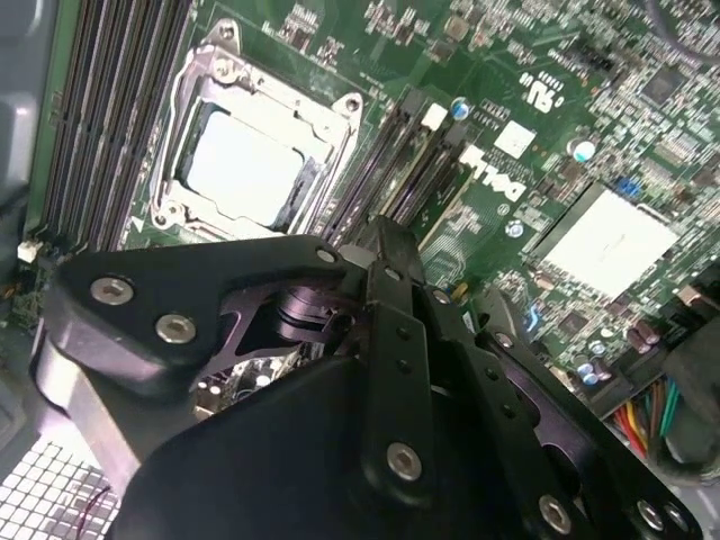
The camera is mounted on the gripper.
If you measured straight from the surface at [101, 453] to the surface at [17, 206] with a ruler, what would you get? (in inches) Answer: I'd say 8.0 in.
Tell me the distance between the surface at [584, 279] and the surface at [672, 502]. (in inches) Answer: Best guess: 5.3 in.
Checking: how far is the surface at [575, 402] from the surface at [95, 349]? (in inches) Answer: Somewhere around 4.2 in.
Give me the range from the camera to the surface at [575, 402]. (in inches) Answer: 4.4 in from the camera.
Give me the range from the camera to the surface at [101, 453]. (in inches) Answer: Estimated at 2.7 in.
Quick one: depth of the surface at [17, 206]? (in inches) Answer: Looks like 8.5 in.
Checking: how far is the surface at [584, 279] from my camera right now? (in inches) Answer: It's about 8.3 in away.
